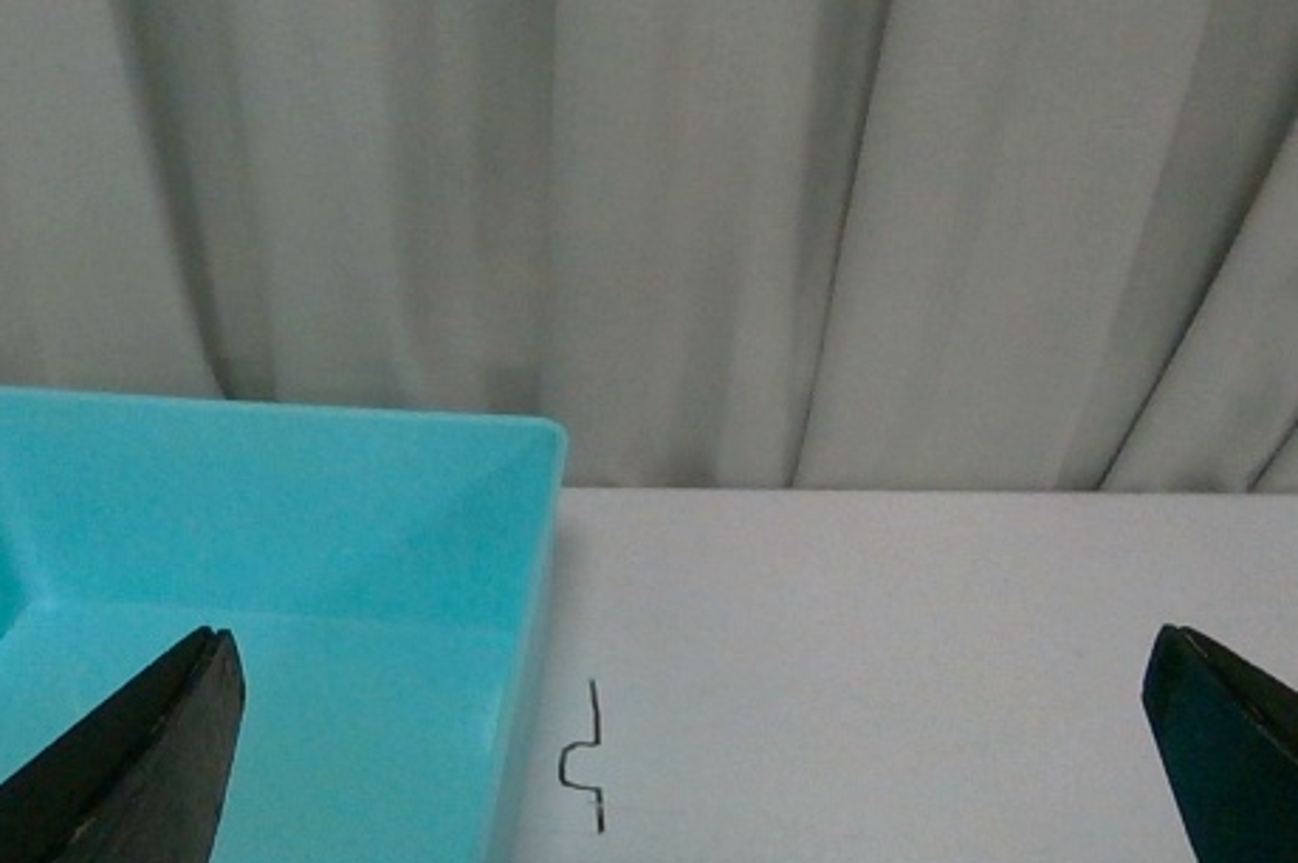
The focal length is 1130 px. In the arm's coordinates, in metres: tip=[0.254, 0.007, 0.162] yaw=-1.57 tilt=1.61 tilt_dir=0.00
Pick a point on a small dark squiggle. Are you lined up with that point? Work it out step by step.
Small dark squiggle: at (596, 729)
Spot straight below the gripper: below the picture
Error right in the picture ≈ 0.007 m
Error up in the picture ≈ 0.239 m
Picture right, in the arm's axes = (cos(yaw), sin(yaw)) = (cos(-1.57), sin(-1.57)) = (0.001, -1.000)
Picture up, in the arm's axes = (-sin(yaw), cos(yaw)) = (1.000, 0.001)
Move = error right × picture right + error up × picture up = 0.007 × (0.001, -1.000) + 0.239 × (1.000, 0.001) = (0.239, -0.007) m
New position = tip + move = (0.254, 0.007) + (0.239, -0.007) = (0.493, 0.000) m
Length of the move = √(0.239² + (-0.007)²) = 0.239 m
Lined up (within 0.02 m)? 0.239 ≥ 0.02, so no
